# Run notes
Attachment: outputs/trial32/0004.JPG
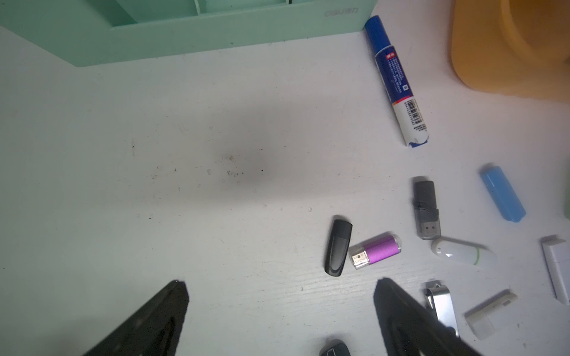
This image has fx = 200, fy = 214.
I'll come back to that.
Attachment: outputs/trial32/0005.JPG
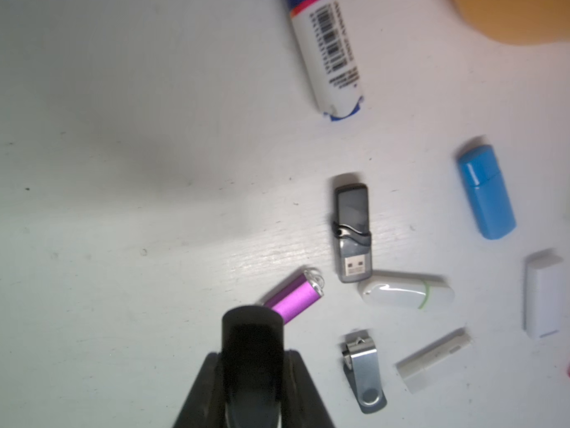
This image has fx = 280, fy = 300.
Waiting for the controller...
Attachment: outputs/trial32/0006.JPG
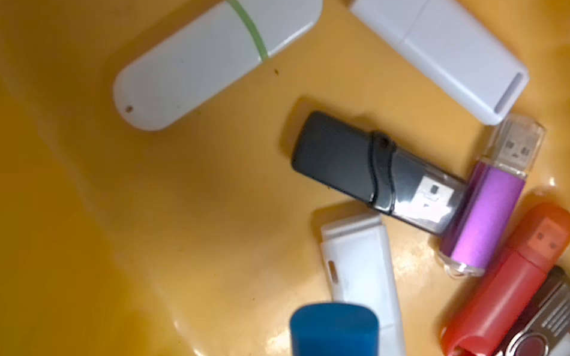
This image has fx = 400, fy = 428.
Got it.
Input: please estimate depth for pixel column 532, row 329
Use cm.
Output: ~13.1 centimeters
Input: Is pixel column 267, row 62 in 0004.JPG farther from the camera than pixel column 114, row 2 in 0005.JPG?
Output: yes
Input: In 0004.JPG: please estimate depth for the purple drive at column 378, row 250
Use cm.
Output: ~19.8 centimeters
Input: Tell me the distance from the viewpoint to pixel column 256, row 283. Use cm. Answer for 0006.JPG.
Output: ~12.7 centimeters
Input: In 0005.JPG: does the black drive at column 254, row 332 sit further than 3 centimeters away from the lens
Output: yes
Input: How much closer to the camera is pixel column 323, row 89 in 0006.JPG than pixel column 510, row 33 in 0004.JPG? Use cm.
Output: 3.9 centimeters
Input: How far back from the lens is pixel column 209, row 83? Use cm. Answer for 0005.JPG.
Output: ~12.5 centimeters
